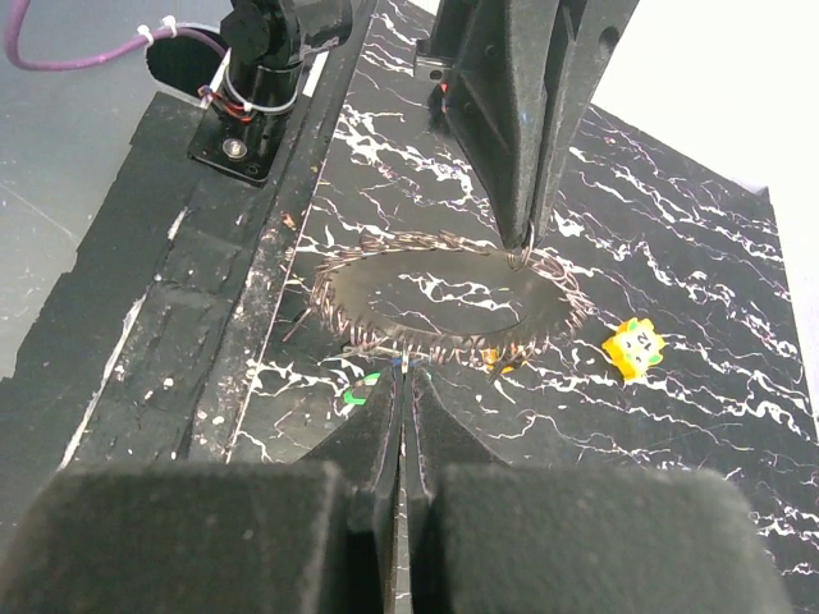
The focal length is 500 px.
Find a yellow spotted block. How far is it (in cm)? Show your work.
Pixel: (635, 346)
Edge pixels: (620, 326), (650, 367)
Size in the image = sqrt((650 - 620)^2 + (367 - 326)^2) = 51 px
Actual size: about 5.3 cm
Depth = focal length * actual size / size in the image = 500 * 5.3 / 51 = 52.0 cm
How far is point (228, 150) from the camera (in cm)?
44.1
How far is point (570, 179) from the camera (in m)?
0.63
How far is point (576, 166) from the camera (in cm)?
64.1
